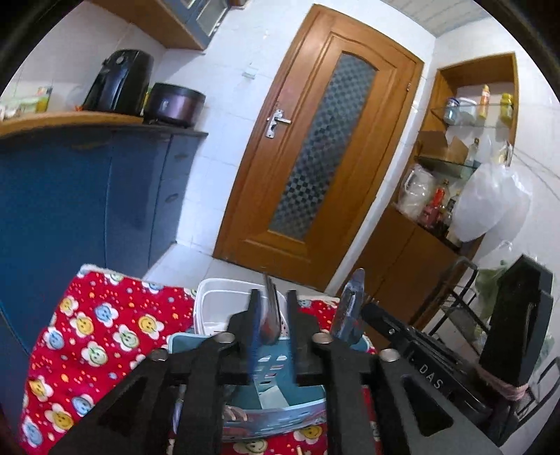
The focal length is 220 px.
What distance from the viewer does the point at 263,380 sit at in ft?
0.688

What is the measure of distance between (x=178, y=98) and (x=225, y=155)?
47.6cm

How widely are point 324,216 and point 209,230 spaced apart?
2.520 ft

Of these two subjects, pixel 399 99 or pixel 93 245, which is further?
pixel 399 99

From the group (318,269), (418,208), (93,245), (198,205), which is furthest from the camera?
(318,269)

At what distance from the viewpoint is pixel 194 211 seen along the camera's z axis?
53.34 inches

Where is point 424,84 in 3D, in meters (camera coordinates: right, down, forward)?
(1.047, -1.091, 0.940)

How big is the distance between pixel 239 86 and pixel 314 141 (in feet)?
1.854

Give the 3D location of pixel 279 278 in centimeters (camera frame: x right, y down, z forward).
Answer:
(3.0, 27.3, 153.7)

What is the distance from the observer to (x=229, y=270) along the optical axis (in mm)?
1419

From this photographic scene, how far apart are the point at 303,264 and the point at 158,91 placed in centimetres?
139.3

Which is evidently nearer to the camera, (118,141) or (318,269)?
(118,141)

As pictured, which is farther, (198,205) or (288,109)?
(198,205)

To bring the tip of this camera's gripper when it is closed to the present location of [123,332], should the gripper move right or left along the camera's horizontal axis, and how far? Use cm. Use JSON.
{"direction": "left", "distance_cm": 21.4}

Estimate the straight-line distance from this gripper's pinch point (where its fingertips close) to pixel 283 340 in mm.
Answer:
71

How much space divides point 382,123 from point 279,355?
142.1 cm

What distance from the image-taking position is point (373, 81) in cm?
98.5

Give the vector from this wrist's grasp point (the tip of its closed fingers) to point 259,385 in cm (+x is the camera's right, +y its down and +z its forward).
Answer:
(-1.9, 13.9, 8.5)

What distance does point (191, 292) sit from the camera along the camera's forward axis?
1.128 ft

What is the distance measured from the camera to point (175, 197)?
3.749 feet

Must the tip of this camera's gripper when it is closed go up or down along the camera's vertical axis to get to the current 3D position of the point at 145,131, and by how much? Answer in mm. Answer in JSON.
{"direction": "up", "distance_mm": 405}

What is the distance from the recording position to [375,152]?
1.185 metres

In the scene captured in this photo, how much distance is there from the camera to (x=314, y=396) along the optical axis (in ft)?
0.572

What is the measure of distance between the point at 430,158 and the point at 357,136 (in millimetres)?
468

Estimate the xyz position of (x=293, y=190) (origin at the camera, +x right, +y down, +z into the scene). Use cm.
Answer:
(11.1, -30.1, 129.5)

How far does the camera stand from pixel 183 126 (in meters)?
0.920

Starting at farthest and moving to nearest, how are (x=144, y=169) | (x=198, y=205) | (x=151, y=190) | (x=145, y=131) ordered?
(x=198, y=205) > (x=151, y=190) > (x=144, y=169) > (x=145, y=131)
